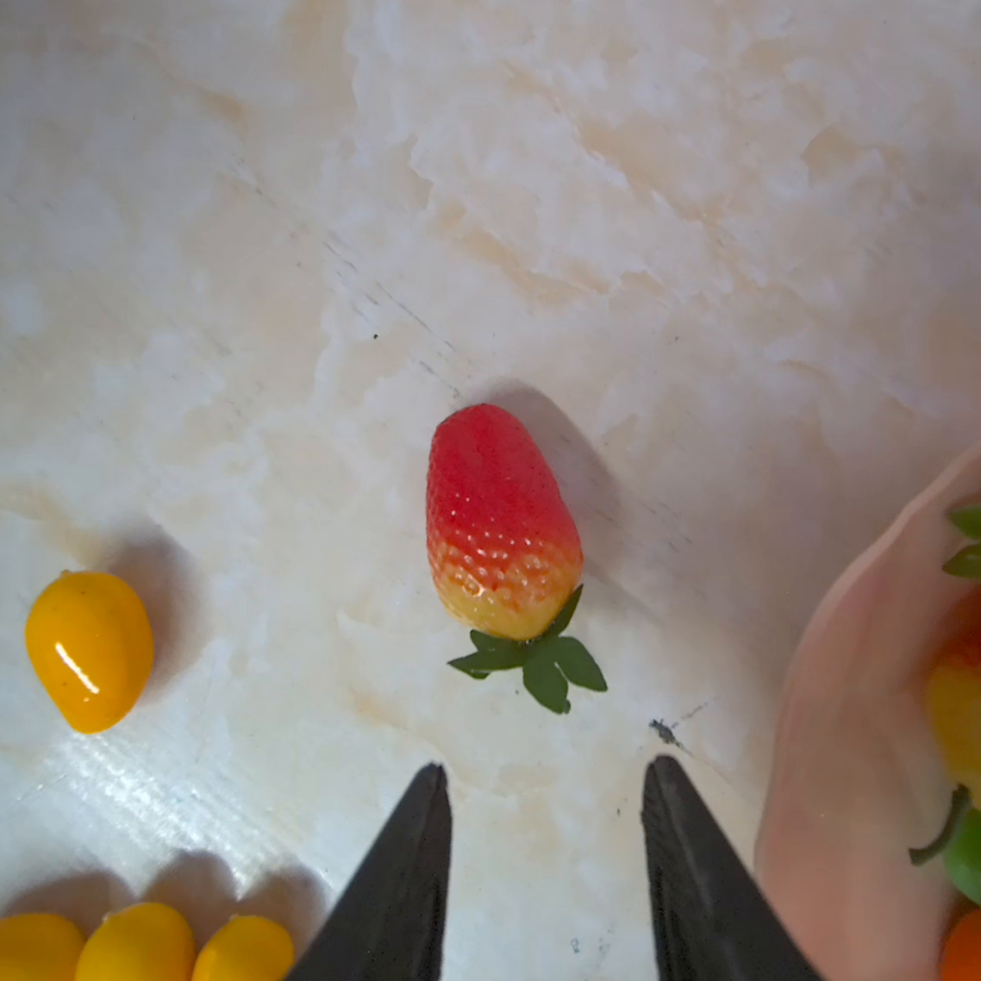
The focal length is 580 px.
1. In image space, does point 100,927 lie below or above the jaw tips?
below
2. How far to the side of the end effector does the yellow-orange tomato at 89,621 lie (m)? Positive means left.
+0.119
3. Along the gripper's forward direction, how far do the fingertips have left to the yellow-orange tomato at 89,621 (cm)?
5.3
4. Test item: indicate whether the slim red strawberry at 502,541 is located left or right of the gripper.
left
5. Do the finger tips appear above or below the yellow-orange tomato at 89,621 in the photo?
below
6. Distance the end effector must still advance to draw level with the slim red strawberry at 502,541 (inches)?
2.5
